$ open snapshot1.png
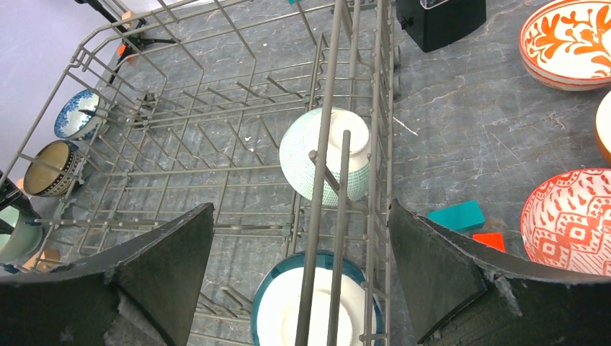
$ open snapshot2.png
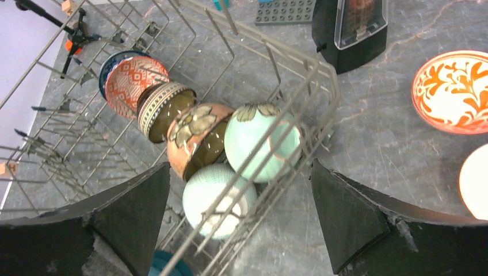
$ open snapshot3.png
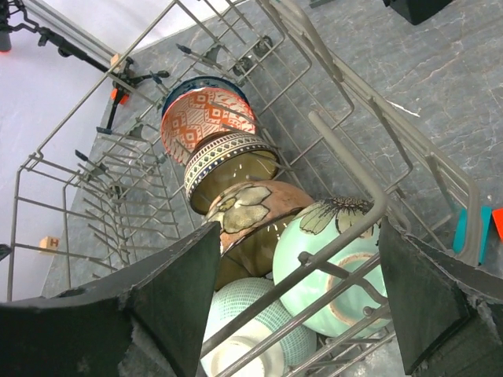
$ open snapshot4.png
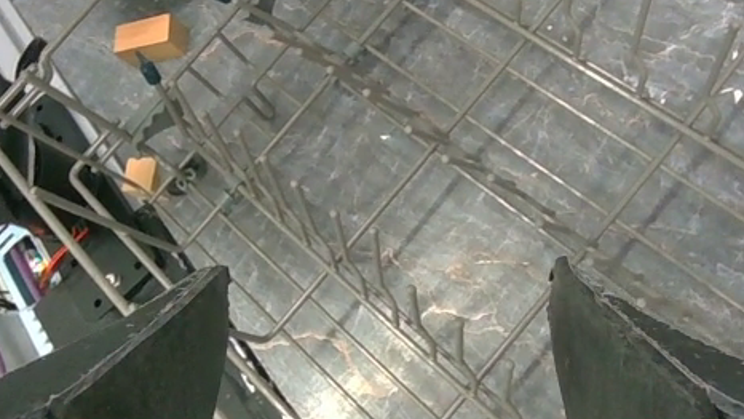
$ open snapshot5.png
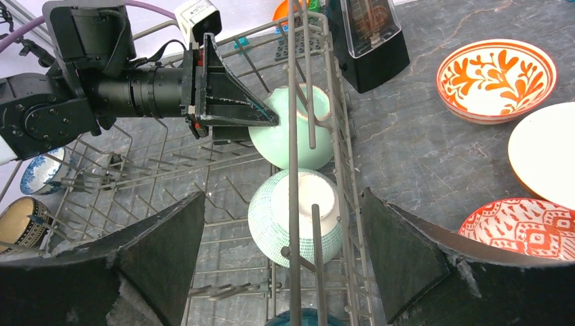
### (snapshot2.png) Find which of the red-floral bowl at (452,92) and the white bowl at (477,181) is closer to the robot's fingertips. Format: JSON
{"result": "white bowl"}

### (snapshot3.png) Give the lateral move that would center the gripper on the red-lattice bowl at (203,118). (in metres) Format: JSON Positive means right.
{"right_m": -0.120}

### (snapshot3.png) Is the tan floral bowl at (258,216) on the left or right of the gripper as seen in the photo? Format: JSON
{"result": "left"}

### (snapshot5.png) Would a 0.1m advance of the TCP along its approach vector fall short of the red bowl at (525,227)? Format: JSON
{"result": false}

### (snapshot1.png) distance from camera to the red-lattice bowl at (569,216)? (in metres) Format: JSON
{"result_m": 0.290}

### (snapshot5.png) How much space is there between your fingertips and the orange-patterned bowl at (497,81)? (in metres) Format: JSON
{"result_m": 0.366}

